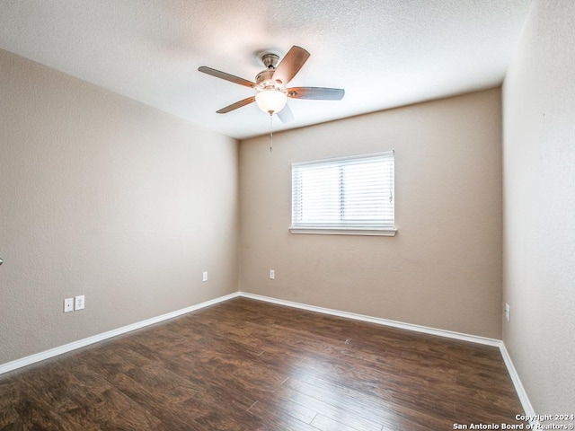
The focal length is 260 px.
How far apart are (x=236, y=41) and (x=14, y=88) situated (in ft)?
5.73

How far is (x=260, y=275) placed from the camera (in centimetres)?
382

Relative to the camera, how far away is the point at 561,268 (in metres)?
1.15

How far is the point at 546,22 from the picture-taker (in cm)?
130

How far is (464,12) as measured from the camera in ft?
5.13

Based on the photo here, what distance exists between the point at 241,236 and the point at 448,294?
9.03 ft

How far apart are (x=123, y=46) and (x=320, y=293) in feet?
10.0

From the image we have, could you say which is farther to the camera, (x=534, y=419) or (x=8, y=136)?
(x=8, y=136)

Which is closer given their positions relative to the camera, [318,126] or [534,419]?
[534,419]

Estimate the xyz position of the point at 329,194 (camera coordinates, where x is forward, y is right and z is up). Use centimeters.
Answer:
(333, 53, 27)

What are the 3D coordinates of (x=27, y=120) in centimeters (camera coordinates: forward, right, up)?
(208, -205, 75)

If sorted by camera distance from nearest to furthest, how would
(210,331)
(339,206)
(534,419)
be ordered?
1. (534,419)
2. (210,331)
3. (339,206)

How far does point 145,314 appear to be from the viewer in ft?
9.38

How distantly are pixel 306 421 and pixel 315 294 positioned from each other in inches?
75.2

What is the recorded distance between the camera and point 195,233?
3414 millimetres

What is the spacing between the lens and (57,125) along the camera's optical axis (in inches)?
88.2

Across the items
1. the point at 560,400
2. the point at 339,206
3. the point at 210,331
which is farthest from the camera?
the point at 339,206

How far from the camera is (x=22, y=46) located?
1.90 meters

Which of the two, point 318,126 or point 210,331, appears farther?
point 318,126

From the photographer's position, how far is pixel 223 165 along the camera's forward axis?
382 centimetres

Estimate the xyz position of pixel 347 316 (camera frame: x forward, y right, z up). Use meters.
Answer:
(3.10, 0.70, -1.19)

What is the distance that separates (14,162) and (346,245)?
10.2 ft

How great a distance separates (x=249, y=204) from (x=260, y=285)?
121cm
